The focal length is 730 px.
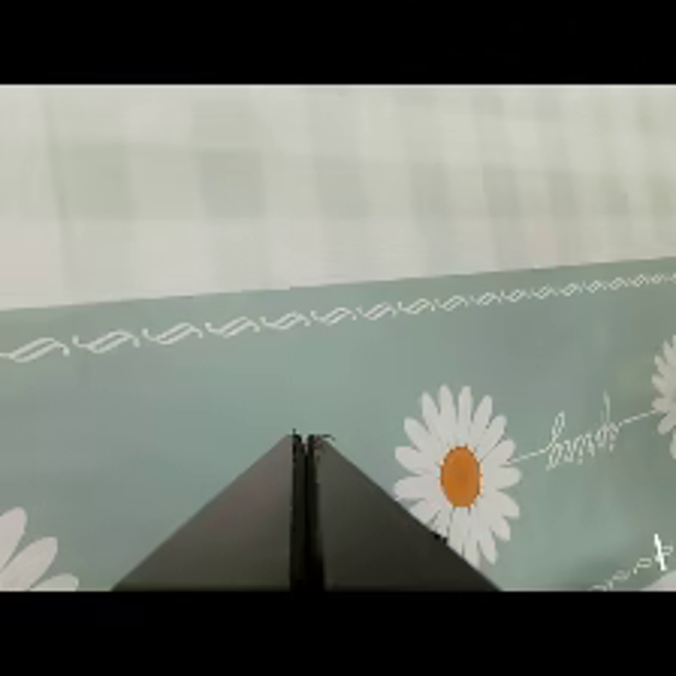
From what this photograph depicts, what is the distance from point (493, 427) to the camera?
497 millimetres

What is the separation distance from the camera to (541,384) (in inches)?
21.08

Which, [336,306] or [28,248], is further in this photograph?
[336,306]

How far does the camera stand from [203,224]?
15.08 inches

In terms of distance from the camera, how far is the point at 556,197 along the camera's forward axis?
581mm

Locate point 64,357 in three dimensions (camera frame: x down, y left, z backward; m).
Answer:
(0.004, 0.114, -0.330)

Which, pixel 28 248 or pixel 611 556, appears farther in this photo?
pixel 611 556

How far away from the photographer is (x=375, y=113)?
0.470 m

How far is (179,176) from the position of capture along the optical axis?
37.8 centimetres

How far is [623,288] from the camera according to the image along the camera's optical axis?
2.041 feet

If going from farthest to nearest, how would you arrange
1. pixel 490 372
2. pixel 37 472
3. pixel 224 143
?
pixel 490 372
pixel 224 143
pixel 37 472

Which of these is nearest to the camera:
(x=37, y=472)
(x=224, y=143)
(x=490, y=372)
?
(x=37, y=472)

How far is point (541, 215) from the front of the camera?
1.853 ft

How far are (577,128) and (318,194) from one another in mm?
300

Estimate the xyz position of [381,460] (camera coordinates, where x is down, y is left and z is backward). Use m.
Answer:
(0.066, -0.040, -0.433)

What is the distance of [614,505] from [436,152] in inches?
12.17

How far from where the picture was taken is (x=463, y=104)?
525mm

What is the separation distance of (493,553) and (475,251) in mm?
207

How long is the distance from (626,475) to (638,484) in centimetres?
1.8

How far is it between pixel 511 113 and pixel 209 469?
372 millimetres

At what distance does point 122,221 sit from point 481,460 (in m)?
0.279

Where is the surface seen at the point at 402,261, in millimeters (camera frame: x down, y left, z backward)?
(-57, -57, -468)
